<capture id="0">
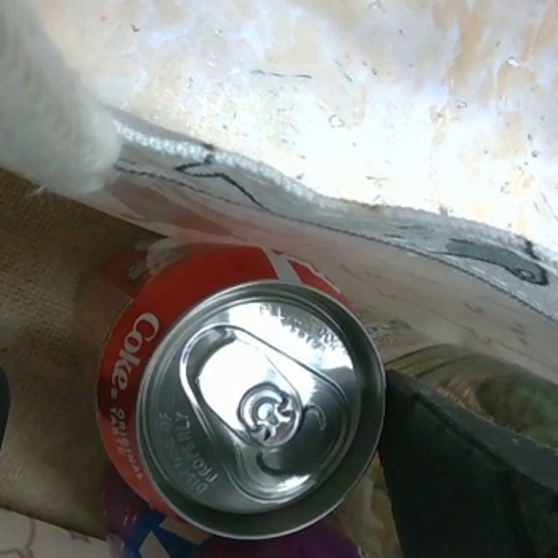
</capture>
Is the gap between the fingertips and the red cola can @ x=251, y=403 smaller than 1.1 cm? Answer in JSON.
{"result": false}
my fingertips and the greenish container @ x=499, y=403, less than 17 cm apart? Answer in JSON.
{"result": true}
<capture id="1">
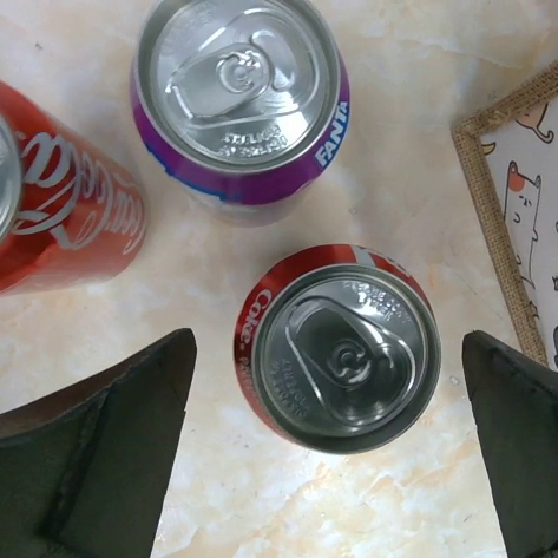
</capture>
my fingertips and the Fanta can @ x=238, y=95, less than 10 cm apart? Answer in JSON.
{"result": true}
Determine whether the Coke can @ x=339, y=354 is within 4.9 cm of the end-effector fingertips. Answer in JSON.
{"result": true}
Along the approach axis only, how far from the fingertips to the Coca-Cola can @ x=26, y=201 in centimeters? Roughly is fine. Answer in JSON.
{"result_cm": 1}
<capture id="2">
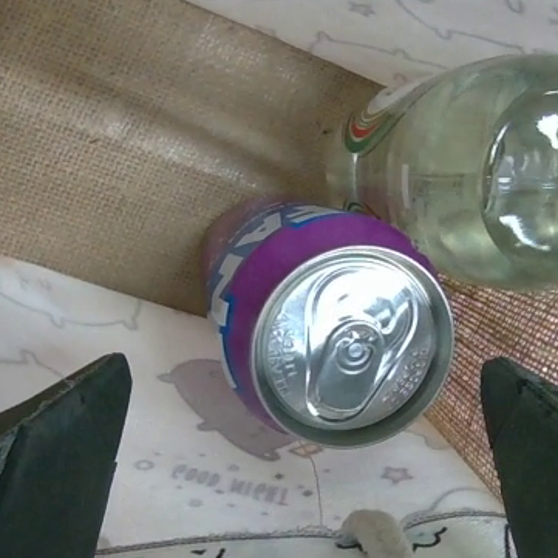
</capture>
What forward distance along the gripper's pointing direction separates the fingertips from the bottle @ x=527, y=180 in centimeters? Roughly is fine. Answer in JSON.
{"result_cm": 3}
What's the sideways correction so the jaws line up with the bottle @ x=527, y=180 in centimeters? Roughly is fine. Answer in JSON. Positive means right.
{"right_cm": 5}
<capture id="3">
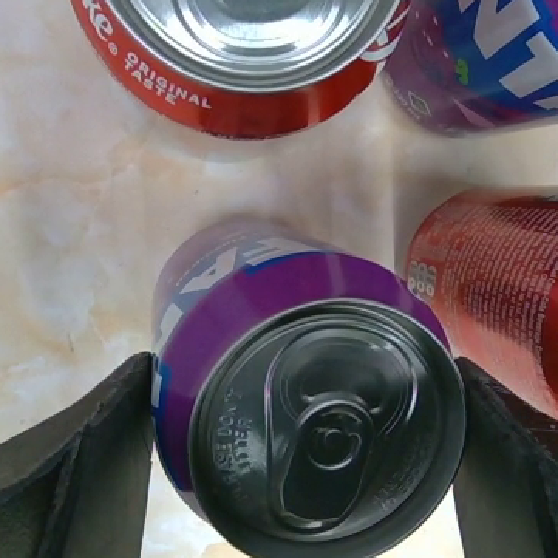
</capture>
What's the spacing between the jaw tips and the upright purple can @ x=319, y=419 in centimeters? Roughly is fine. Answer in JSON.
{"result_cm": 4}
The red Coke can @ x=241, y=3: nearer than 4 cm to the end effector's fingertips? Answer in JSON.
{"result": false}
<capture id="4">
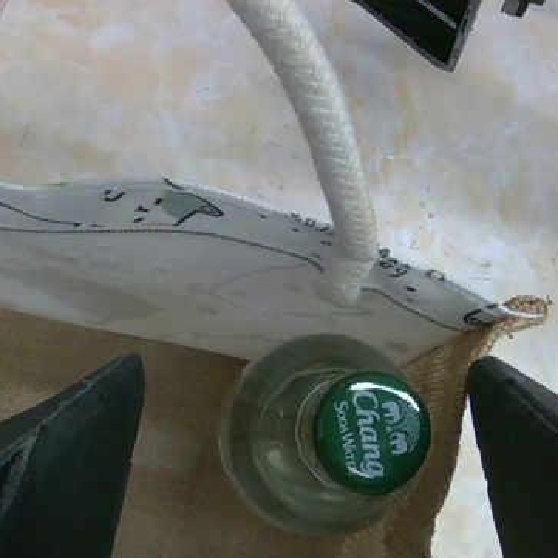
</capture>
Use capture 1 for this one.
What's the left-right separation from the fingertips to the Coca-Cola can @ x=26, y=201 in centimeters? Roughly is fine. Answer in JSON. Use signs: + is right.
{"right_cm": -8}
